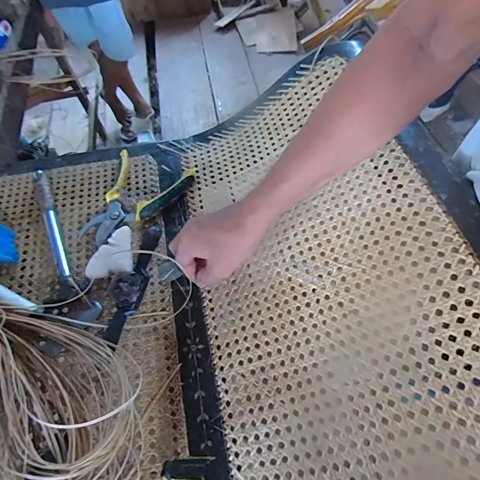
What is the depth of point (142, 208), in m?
0.507
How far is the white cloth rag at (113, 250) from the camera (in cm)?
47.0
